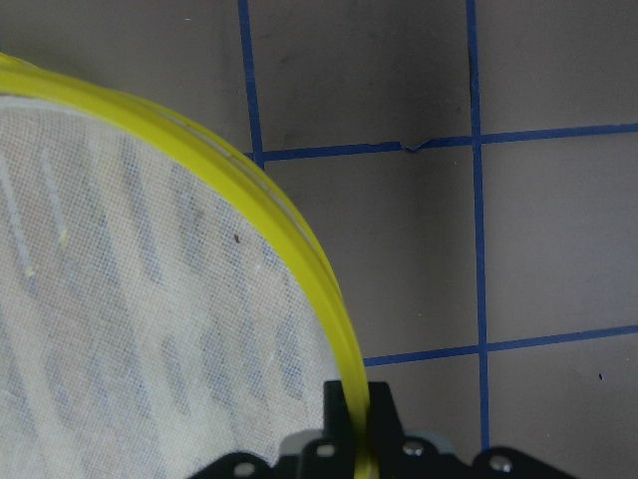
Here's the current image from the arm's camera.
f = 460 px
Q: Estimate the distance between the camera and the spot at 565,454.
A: It's about 56.7cm away.
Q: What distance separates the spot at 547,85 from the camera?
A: That's 49.8cm.
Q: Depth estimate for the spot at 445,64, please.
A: 48.3cm, roughly.
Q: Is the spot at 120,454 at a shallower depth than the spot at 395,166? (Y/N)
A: Y
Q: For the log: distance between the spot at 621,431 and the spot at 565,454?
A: Somewhere around 7.7cm.
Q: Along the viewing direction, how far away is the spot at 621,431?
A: Maybe 57.1cm.
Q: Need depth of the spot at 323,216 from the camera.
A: The spot at 323,216 sits about 49.4cm away.
